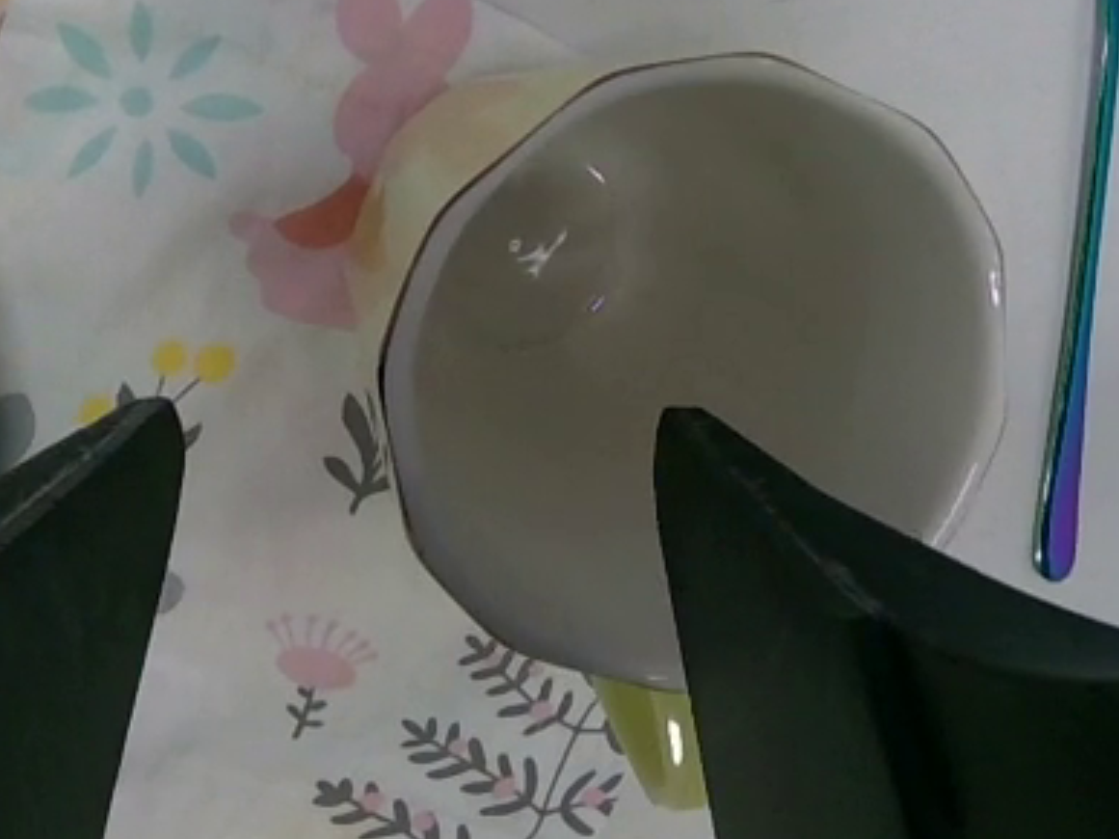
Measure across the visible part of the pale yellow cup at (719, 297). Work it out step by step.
True size ~ 7.8 cm
Edges: (440, 577), (900, 117)
Apparent size = sqrt((900 - 440)**2 + (577 - 117)**2) = 651 px
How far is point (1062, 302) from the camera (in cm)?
27.4
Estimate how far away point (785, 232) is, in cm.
16.9
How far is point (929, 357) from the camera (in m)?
0.152
